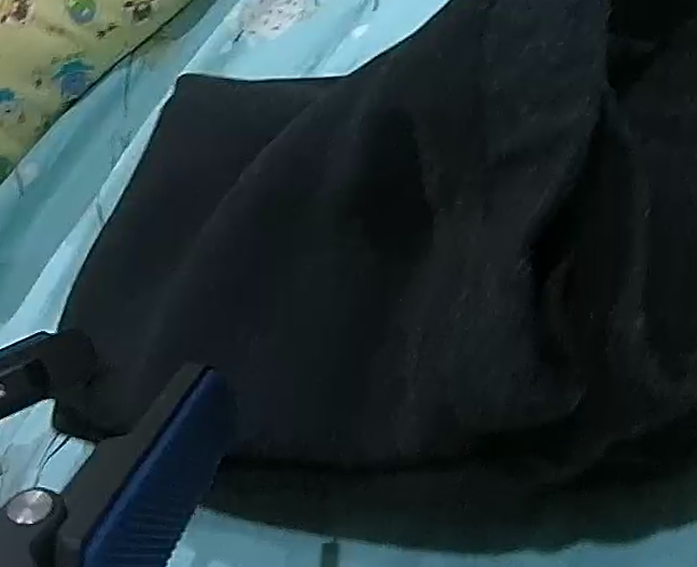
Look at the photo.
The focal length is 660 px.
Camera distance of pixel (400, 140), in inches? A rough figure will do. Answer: Approx. 6 in
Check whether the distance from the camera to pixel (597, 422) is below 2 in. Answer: No
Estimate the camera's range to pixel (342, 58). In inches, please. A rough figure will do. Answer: Approx. 14 in
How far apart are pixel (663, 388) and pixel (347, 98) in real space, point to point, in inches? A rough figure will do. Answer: Approx. 4 in
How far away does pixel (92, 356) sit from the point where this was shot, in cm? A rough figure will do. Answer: Approx. 23 cm
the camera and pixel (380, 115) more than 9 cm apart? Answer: Yes
